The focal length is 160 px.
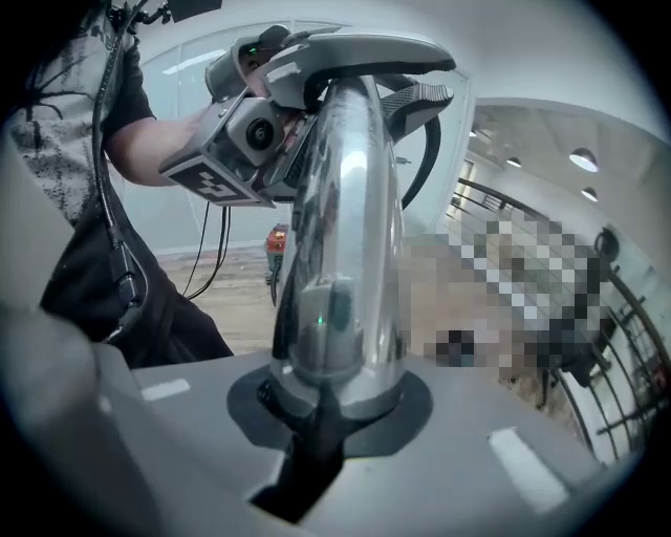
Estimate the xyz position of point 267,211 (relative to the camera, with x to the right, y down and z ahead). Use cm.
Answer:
(-68.7, -53.5, 148.8)

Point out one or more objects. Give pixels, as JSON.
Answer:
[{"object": "chrome wand", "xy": [351, 211]}]

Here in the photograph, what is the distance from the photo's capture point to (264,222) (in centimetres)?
155.7

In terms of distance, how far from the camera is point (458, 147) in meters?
1.372

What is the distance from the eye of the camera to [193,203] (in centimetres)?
122.0

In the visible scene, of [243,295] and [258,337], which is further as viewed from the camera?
[243,295]

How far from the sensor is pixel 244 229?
154.2 centimetres

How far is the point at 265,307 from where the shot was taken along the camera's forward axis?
1083 mm

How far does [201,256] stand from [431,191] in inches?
110.17

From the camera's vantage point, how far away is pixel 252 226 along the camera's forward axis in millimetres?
1544

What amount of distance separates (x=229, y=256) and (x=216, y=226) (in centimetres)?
35.6

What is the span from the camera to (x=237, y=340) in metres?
0.858

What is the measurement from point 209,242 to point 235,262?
499 mm

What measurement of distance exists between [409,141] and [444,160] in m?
0.566

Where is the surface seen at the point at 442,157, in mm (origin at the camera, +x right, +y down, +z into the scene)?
(1251, -1252, 1455)

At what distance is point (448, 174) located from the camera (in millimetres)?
1596

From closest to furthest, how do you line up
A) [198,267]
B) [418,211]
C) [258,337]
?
[258,337], [198,267], [418,211]

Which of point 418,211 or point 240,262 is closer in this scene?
point 240,262
